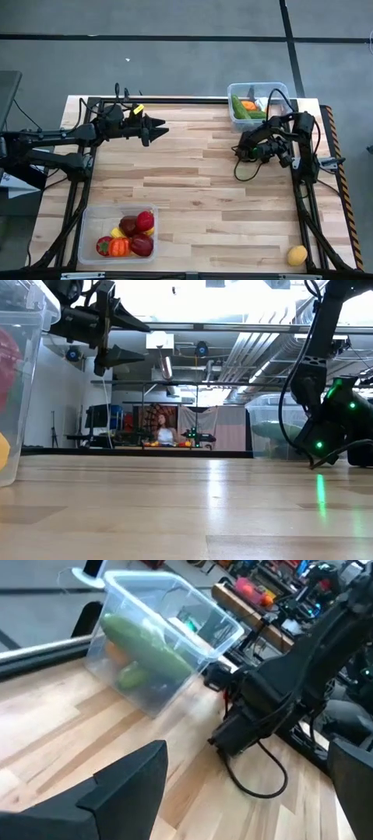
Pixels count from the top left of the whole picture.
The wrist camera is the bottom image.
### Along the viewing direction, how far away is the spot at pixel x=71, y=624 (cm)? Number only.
217.9

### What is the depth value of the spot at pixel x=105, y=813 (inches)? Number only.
2.6

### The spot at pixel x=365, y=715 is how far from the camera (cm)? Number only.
186.0

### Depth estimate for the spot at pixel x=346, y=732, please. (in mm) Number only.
1869

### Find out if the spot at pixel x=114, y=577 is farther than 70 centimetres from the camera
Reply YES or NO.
NO

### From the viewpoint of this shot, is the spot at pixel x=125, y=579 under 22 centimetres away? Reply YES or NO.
NO

